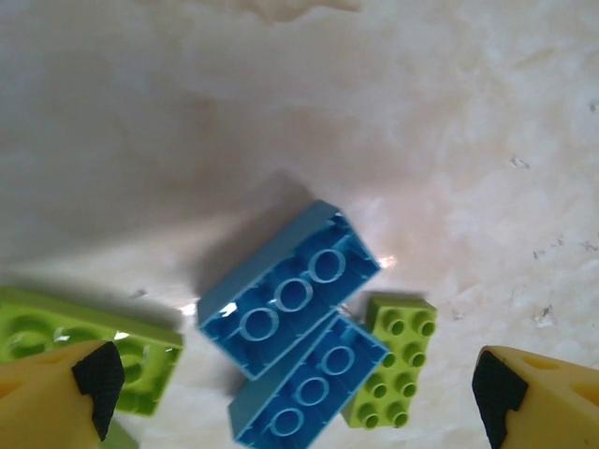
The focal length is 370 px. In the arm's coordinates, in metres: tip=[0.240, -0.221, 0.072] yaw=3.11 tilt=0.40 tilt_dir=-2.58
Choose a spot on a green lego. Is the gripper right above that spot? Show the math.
Green lego: at (395, 369)
Where the gripper would land: (257, 296)
Error right in the image ≈ 0.067 m
Error up in the image ≈ -0.050 m
Image right, in the arm's axes = (cos(yaw), sin(yaw)) = (cos(3.11), sin(3.11)) = (-1.000, 0.032)
Image up, in the arm's axes = (-sin(yaw), cos(yaw)) = (-0.032, -1.000)
Move = error right * image right + error up * image up = 0.067 * (-1.000, 0.032) + (-0.050) * (-0.032, -1.000) = (-0.065, 0.052) m
New position = tip + move = (0.240, -0.221) + (-0.065, 0.052) = (0.175, -0.169) m
Distance to move = sqrt((-0.065)^2 + 0.052^2) = 0.083 m
Lined up (within 0.02 m)? 0.083 >= 0.02, so no
